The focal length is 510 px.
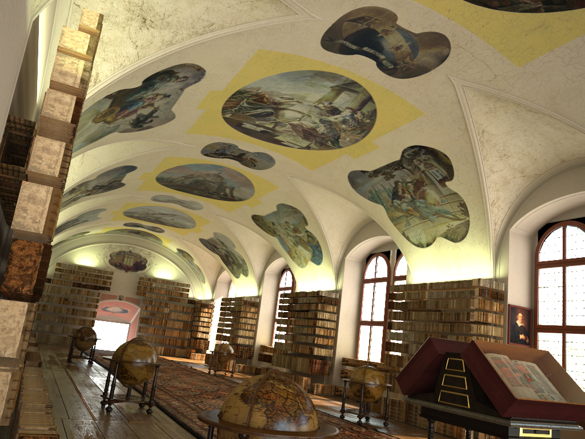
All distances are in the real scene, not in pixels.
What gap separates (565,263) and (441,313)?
326 cm

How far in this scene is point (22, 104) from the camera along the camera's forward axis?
20.6ft

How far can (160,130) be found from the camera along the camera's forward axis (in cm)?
1378

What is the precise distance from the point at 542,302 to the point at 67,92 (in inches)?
477

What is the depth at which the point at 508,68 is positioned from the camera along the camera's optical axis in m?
9.58

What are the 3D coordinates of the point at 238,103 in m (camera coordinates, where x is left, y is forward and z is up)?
(1.35, 12.67, 3.15)

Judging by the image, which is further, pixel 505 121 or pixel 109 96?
pixel 505 121

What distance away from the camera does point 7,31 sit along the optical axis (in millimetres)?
3428

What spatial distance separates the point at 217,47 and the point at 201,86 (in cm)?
191

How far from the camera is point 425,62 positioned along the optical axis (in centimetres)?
1010

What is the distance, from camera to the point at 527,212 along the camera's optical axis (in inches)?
507

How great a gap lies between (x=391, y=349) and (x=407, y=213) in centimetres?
409

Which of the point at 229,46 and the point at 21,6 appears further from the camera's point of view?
the point at 229,46

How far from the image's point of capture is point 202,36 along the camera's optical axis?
29.2 feet

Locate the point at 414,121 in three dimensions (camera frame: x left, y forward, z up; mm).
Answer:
(-2910, 12085, 2579)

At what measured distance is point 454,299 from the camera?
538 inches

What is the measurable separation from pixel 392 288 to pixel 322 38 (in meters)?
8.36

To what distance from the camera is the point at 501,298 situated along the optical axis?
12.7 m

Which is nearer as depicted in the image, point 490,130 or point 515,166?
point 490,130

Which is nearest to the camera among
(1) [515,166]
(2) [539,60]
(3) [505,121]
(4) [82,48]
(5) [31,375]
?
(4) [82,48]

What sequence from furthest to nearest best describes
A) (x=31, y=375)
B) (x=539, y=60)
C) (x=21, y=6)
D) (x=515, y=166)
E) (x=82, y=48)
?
(x=515, y=166) > (x=31, y=375) > (x=539, y=60) > (x=82, y=48) > (x=21, y=6)

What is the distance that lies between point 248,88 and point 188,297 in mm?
25337

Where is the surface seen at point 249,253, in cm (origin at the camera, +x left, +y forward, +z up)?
(222, 2647, -125)
